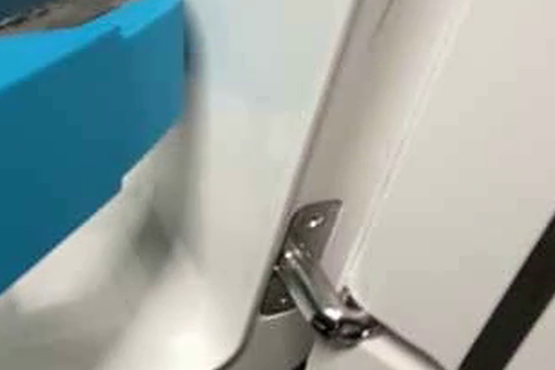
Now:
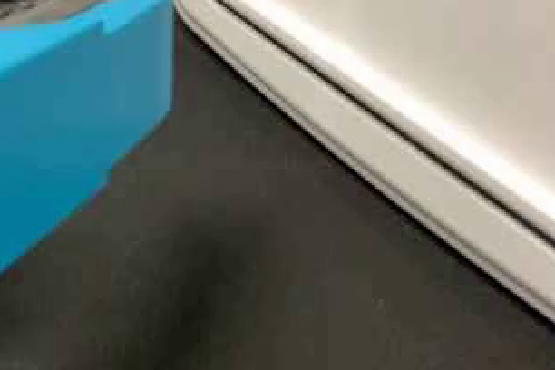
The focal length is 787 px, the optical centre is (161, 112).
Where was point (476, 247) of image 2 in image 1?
out of view
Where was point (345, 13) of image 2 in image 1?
out of view
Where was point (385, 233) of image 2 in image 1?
out of view
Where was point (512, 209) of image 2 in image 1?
out of view
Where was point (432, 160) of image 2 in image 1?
out of view
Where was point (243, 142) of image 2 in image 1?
out of view
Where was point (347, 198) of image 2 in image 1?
out of view
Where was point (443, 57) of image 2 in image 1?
out of view
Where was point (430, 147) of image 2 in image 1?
out of view
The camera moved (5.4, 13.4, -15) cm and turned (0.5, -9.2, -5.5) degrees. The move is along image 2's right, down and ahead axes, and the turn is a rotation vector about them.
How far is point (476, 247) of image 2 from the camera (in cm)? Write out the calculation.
Same point in image 1: out of view, so can't triangulate
Estimated depth ≈ 24.0 cm
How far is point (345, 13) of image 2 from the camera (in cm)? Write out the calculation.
Same point in image 1: out of view, so can't triangulate
Estimated depth ≈ 25.6 cm
